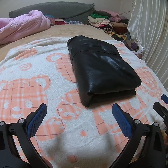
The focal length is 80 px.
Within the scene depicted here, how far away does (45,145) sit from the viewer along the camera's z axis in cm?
11.8

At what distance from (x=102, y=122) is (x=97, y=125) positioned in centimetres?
1.6

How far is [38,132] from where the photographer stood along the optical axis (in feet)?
0.440

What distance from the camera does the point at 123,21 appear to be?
1.232 meters

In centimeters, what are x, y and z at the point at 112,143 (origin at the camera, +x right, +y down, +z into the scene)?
(7.1, 14.4, 14.3)

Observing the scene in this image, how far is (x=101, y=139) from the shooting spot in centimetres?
15.0

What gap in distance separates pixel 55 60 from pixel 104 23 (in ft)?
4.987

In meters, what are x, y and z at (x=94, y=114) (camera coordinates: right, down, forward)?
(0.028, 0.077, 0.194)

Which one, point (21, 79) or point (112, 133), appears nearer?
point (112, 133)

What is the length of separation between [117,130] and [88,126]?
8.0 cm

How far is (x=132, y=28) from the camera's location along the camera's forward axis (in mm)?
1226

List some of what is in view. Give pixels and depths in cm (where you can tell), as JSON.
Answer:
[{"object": "black leather garment", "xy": [101, 68], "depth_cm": 20.0}, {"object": "rolled pink quilt", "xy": [18, 26]}, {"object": "grey headboard", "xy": [55, 10]}, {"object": "pale curtain", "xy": [157, 38]}]

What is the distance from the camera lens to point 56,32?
692 mm

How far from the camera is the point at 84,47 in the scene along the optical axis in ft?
0.833

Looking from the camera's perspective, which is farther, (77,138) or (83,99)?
(83,99)

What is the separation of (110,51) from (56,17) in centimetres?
182.3

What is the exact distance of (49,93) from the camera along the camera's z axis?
0.701 ft

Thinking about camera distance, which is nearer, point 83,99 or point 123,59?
point 83,99
